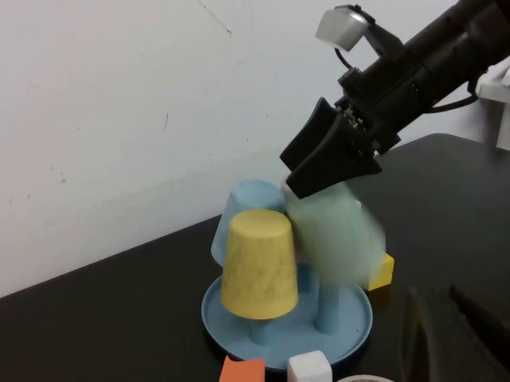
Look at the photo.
[request] how big is the yellow cup seen at <259, 284> lengthwise
Measure in centimeters. A rough figure will do. Tell me briefly.
[reply] Estimated 11 cm.
[request] What is the distance between the camera and the yellow cup seen at <259, 284>? Measure in centimeters. A rough figure will do. Tell me briefly.
[reply] Roughly 46 cm from the viewpoint.
[request] Set the gripper width for the yellow cup seen at <259, 284>: how wide is it? Measure in centimeters. A rough figure will do. Tell me briefly.
[reply] 7 cm
